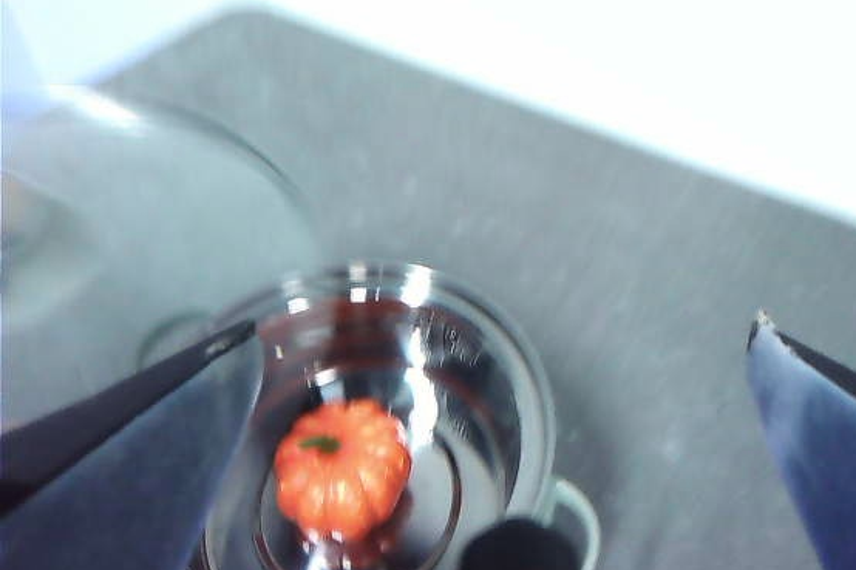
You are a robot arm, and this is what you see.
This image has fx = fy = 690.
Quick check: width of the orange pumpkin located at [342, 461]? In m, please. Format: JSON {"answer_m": 0.077}
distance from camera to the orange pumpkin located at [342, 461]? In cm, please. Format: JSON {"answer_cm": 40.5}
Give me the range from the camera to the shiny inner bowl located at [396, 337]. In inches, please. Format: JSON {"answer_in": 18.8}
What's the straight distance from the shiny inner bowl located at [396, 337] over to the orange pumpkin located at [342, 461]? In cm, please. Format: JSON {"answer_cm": 9.5}
